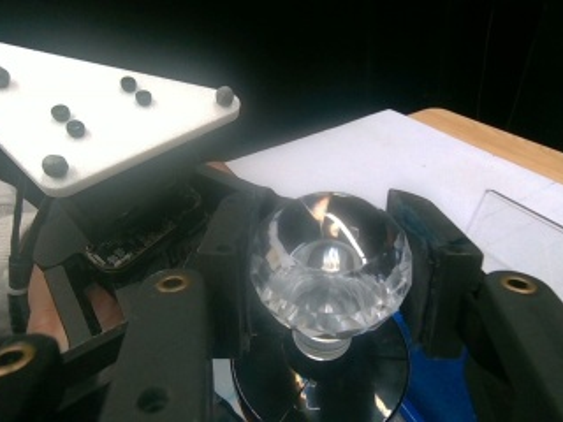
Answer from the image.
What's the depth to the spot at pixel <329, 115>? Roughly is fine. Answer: About 127 centimeters from the camera.
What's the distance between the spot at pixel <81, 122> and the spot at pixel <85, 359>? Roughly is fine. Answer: roughly 6 centimeters
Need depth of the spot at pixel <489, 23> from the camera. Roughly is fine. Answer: That's 125 centimeters.
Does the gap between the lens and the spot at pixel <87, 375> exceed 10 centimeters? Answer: No
